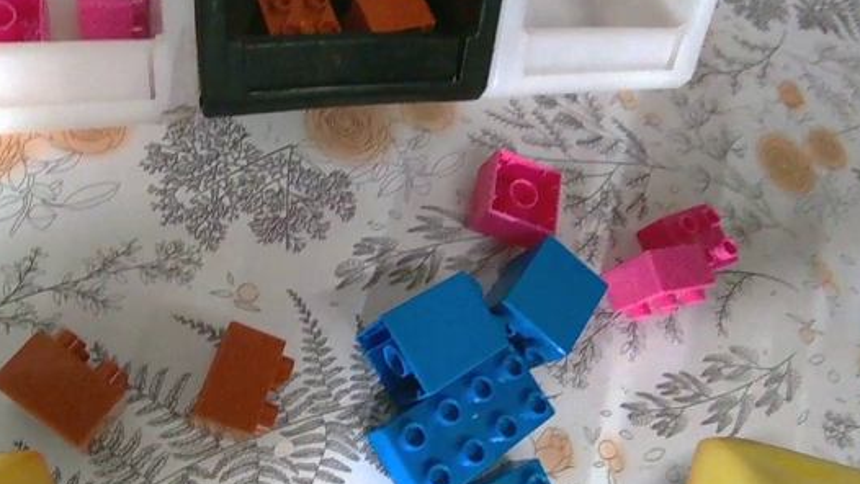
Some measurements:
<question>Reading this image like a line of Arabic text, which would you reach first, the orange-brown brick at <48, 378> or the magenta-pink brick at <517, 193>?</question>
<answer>the magenta-pink brick</answer>
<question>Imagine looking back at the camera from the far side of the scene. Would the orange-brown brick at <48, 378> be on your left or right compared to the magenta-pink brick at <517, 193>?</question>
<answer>right</answer>
